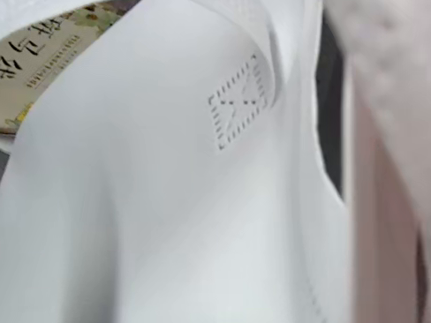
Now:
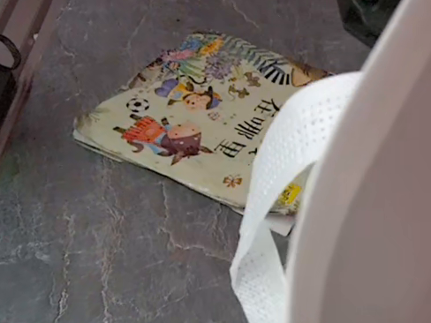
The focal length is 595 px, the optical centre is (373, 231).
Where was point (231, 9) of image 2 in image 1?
out of view
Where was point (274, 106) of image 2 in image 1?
hidden
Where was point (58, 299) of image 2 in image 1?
out of view
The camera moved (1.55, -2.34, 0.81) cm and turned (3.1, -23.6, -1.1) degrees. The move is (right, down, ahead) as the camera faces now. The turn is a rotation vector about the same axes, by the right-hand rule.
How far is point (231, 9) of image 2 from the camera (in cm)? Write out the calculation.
Same point in image 1: out of view, so can't triangulate
Depth by eye ≈ 57.2 cm
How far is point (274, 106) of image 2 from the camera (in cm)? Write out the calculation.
Same point in image 1: hidden, so can't triangulate
Depth by eye ≈ 48.7 cm
